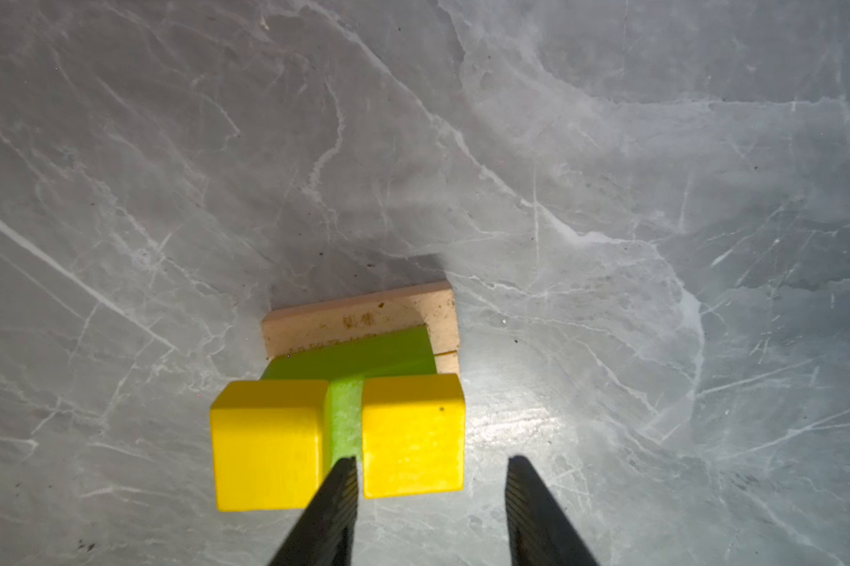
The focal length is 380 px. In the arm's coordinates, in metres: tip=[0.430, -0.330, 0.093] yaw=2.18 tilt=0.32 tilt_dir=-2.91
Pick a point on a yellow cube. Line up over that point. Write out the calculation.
Yellow cube: pixel (414, 406)
Spot straight below the gripper: (423, 442)
Gap right in the image ~ -0.003 m
Gap up in the image ~ 0.010 m
Image right, in the arm's axes = (cos(yaw), sin(yaw)) = (cos(2.18), sin(2.18)) = (-0.572, 0.820)
Image up, in the arm's axes = (-sin(yaw), cos(yaw)) = (-0.820, -0.572)
Move = gap right * image right + gap up * image up = -0.003 * (-0.572, 0.820) + 0.010 * (-0.820, -0.572) = (-0.006, -0.008) m
Goal = tip + move = (0.430, -0.330) + (-0.006, -0.008) = (0.424, -0.338) m
Distance to move = sqrt((-0.006)**2 + (-0.008)**2) = 0.010 m
Lined up before moving (within 0.02 m)? 0.010 < 0.02, so yes
